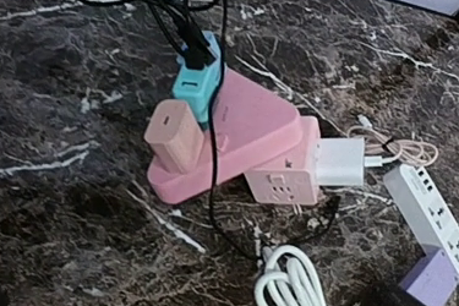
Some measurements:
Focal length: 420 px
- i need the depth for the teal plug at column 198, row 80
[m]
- 0.330 m.
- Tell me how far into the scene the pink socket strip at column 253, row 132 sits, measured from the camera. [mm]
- 332 mm.
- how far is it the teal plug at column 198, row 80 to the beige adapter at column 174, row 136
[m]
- 0.054 m.
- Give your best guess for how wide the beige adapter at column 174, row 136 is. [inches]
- 1.8 in.
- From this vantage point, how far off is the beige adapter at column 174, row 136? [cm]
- 30.1 cm.
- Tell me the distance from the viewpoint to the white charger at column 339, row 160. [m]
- 0.344 m.
